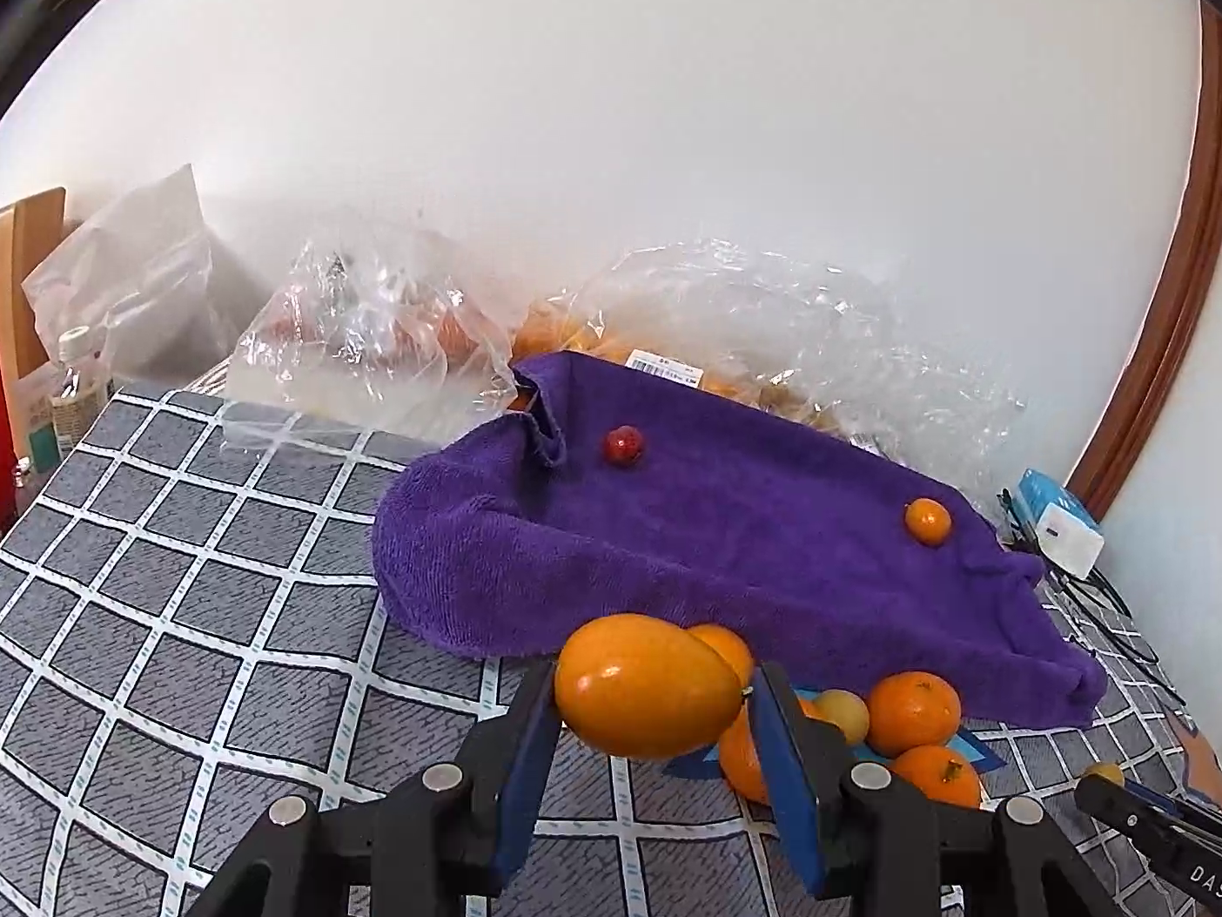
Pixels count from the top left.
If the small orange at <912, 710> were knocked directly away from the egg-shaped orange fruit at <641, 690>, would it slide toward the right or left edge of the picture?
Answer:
right
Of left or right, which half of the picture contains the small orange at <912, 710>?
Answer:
right
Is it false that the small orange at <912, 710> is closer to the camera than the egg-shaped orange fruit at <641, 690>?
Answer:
yes
